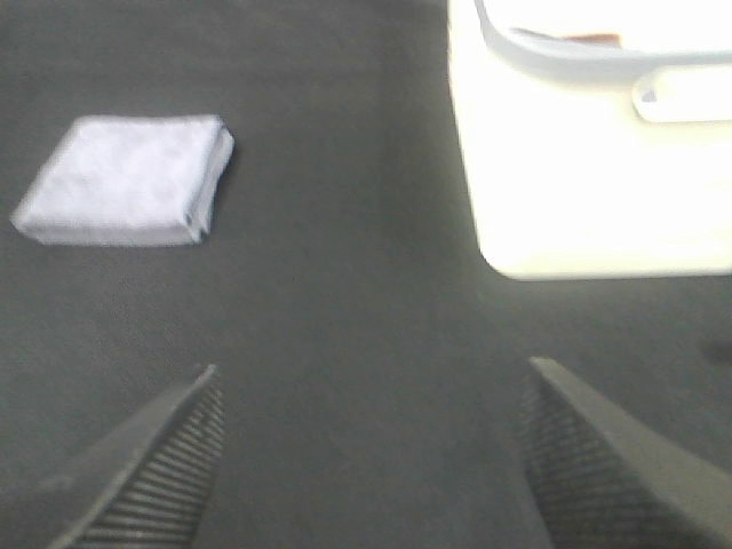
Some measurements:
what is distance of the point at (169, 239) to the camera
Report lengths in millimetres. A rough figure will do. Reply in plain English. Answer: Depth: 526 millimeters.
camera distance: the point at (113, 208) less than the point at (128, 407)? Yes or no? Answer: no
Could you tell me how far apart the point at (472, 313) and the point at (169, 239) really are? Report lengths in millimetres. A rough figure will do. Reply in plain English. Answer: About 280 millimeters apart.
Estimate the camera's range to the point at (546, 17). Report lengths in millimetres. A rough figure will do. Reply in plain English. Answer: It's about 668 millimeters away.
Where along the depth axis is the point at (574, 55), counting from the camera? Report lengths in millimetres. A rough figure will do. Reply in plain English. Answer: Roughly 331 millimeters from the viewpoint.
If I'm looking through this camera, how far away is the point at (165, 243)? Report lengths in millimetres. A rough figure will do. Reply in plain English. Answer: Roughly 528 millimeters.
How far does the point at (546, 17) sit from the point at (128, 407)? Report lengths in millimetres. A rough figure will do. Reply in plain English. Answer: 597 millimeters
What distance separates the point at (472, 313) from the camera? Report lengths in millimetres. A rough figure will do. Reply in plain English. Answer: The depth is 465 millimeters.
